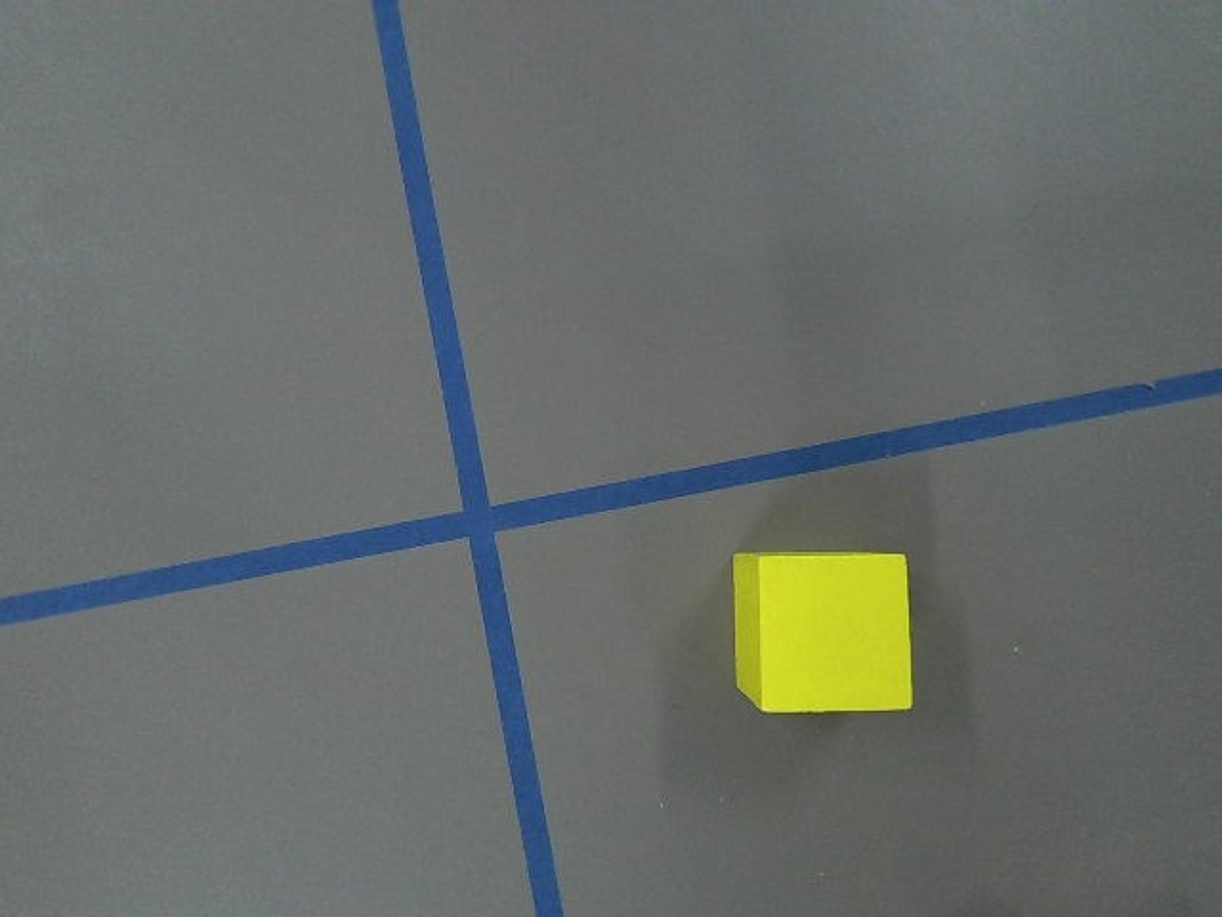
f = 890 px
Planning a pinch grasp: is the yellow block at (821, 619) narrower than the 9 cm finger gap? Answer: yep
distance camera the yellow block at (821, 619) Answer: 28.9 cm
